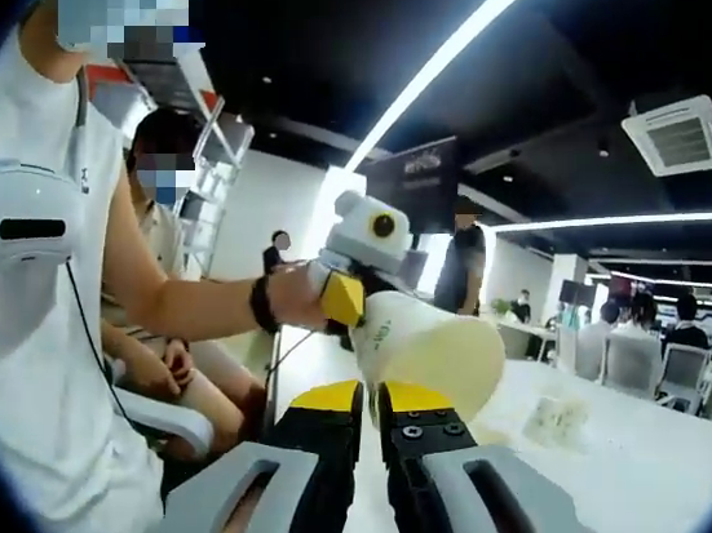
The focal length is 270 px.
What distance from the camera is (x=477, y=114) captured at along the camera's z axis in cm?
239.9

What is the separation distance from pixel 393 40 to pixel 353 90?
0.777 m

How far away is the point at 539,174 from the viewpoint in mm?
3019

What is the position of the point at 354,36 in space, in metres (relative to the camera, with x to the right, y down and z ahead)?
(-0.032, -1.917, 1.685)

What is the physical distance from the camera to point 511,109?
84.64 inches

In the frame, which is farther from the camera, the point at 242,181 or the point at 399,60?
the point at 242,181

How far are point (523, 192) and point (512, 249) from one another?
1.790m

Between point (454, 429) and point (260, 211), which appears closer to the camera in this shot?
point (454, 429)

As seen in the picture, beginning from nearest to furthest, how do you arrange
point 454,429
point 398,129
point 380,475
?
point 454,429, point 380,475, point 398,129

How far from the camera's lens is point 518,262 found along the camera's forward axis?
5026 mm

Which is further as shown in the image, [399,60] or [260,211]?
[260,211]

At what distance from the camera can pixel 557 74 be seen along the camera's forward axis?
1.451 meters

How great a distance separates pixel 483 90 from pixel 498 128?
596mm

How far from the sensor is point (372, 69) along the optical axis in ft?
6.676

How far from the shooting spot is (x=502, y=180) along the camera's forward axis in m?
3.449

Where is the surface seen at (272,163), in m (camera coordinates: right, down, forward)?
(-1.392, -1.689, 4.125)

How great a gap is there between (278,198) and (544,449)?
4358 mm

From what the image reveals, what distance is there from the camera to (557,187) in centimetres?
311.6

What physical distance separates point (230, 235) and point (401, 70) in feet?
11.070

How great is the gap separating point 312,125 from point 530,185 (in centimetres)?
319.2

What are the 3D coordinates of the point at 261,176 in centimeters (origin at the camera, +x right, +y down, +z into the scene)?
(-154.2, -145.8, 409.0)

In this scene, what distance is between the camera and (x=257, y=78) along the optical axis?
7.370ft

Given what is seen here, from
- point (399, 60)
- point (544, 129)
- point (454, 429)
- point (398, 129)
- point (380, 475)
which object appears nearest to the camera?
point (454, 429)
